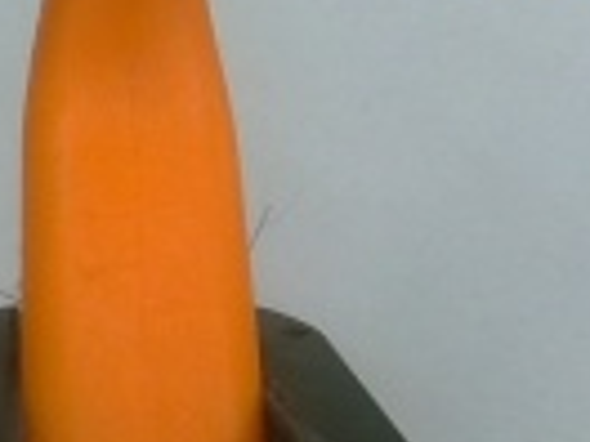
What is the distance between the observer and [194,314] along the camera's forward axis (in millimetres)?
93

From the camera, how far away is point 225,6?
289 mm

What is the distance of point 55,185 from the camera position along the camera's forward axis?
10.0 centimetres

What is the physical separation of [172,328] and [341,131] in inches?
6.96

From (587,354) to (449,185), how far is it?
2.08 inches

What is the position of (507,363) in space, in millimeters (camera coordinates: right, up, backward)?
(44, -31, -226)

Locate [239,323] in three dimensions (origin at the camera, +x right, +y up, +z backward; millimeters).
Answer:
(-5, -10, -94)

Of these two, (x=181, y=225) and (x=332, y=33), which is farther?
(x=332, y=33)

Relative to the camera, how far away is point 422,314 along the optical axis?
0.753 feet

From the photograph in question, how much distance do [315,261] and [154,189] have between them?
0.443ft

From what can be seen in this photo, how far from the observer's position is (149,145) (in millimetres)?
104

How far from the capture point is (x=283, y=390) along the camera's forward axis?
0.297 feet

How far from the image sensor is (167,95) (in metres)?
0.11

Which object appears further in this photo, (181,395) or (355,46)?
(355,46)

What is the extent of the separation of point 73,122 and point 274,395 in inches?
1.50

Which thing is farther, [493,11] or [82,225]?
[493,11]

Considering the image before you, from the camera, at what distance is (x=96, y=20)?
11.3 centimetres
